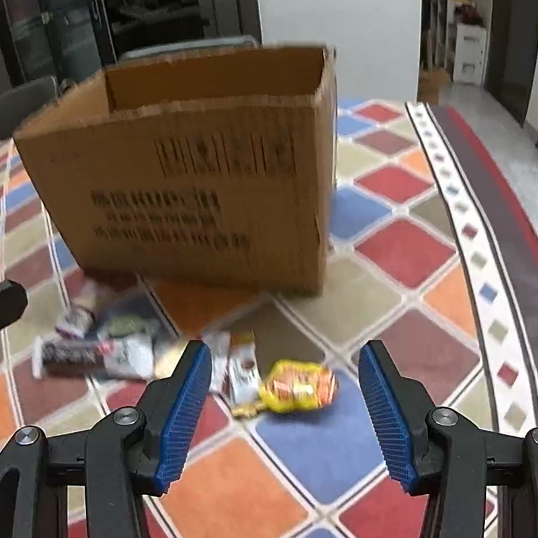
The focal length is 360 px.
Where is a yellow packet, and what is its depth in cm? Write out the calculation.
Pixel: (299, 384)
Edges: (259, 386), (337, 386)
Apparent span = 337 - 259 = 78 px
Physical span ≈ 4.6 cm
Depth = focal length * physical span / apparent span = 360 * 4.6 / 78 = 21.2 cm
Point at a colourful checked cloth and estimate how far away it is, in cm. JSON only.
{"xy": [256, 489], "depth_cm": 16.8}
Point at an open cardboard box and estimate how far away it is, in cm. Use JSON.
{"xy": [192, 177], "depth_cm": 20.3}
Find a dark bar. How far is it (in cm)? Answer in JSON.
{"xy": [66, 354], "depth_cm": 22.1}
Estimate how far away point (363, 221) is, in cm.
32.6
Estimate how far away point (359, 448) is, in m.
0.181
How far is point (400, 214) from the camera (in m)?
0.329
